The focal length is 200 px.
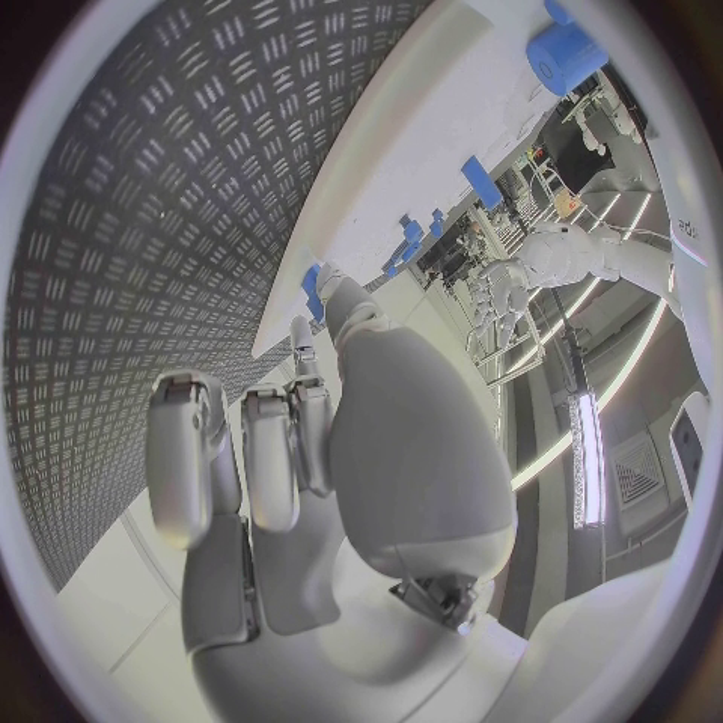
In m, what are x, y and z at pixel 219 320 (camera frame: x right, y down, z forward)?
(-0.070, -0.018, 0.092)

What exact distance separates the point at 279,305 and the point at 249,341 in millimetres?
39

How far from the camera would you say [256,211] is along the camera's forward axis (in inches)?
2.42

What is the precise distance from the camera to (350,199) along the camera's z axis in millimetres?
73

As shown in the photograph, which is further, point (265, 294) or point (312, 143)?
point (265, 294)

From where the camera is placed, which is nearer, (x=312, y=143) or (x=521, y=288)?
(x=312, y=143)

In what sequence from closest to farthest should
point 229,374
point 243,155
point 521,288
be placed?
point 243,155
point 229,374
point 521,288

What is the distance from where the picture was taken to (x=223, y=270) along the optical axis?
0.070 m

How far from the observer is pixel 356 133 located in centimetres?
5.4

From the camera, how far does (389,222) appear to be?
5.08 inches

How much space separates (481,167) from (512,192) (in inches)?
32.24

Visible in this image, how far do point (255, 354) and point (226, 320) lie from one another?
0.077 meters

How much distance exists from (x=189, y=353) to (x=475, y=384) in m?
1.534

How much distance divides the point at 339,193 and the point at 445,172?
96 millimetres

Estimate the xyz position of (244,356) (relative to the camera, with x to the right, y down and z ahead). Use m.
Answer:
(-0.093, -0.004, 0.160)

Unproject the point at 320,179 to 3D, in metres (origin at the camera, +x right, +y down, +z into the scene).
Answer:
(-0.014, -0.059, 0.069)

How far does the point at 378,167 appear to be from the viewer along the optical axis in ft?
0.207

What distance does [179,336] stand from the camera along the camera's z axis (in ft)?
0.239

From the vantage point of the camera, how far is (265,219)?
6.8 centimetres

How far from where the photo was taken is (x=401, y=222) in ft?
0.448

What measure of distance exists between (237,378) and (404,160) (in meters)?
0.199

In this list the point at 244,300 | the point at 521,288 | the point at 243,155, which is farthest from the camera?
the point at 521,288

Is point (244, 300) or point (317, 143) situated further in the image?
point (244, 300)
